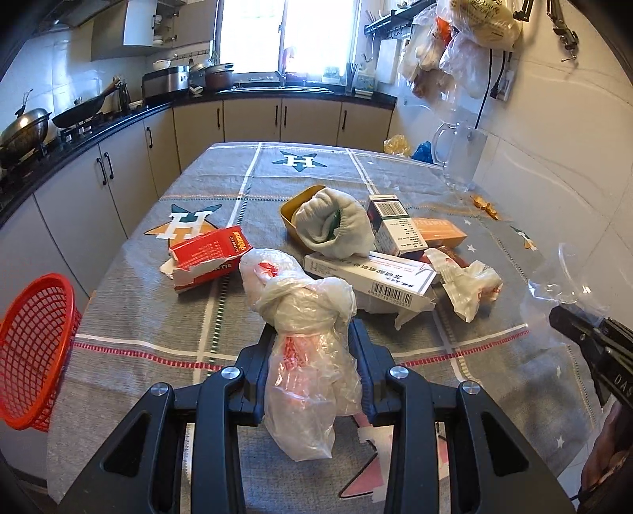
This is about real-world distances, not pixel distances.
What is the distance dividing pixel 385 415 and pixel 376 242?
194 mm

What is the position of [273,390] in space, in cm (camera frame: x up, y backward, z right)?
(-4.7, -8.0, -1.5)

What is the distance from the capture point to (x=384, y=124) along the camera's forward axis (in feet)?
4.440

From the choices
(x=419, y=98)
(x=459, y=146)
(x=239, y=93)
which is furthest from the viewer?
(x=239, y=93)

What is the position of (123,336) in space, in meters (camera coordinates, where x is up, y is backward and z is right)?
(-0.062, -0.150, -0.161)

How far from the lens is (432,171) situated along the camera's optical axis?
0.535 m

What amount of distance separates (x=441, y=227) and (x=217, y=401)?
31.4 centimetres

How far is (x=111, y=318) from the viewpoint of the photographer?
0.159 meters

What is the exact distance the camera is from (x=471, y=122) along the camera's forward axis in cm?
63.3

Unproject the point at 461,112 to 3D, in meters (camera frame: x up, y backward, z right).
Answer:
(0.576, -0.673, 0.562)

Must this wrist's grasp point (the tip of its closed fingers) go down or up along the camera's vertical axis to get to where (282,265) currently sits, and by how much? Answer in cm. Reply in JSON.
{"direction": "up", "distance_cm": 3.4}

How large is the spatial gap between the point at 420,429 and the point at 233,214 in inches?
11.73

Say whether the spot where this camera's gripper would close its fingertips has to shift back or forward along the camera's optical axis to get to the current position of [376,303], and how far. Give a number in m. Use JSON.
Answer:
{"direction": "forward", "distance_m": 0.056}

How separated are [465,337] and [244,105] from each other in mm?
1568

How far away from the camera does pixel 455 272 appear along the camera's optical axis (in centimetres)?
17.3

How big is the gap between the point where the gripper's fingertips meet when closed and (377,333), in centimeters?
8.5

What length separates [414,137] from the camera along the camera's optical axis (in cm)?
107.0

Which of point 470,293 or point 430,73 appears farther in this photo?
point 430,73

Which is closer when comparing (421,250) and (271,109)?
(421,250)

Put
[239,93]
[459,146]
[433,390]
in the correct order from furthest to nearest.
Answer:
[239,93] → [459,146] → [433,390]

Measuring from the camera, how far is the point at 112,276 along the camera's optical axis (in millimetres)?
190

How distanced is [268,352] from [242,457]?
9.2cm

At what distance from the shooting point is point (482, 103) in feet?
1.773

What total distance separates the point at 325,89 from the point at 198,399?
71.14 inches

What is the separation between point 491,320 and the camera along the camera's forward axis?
0.693 ft

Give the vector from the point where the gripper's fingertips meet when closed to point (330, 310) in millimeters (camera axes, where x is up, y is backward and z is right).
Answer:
(15, 34, 7)

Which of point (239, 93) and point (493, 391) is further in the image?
point (239, 93)
